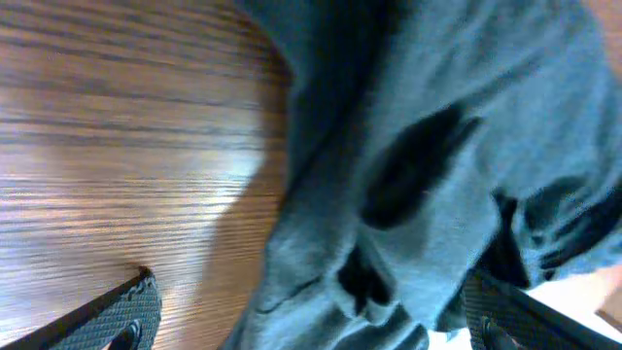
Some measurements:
Would a 3 centimetres advance of the TCP along its approach vector fall short of the T-shirt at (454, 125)? Answer yes or no. -> No.
How far is the T-shirt laterally from where the fingertips are (cm)? No need to be exact. -> 4 centimetres right, roughly.
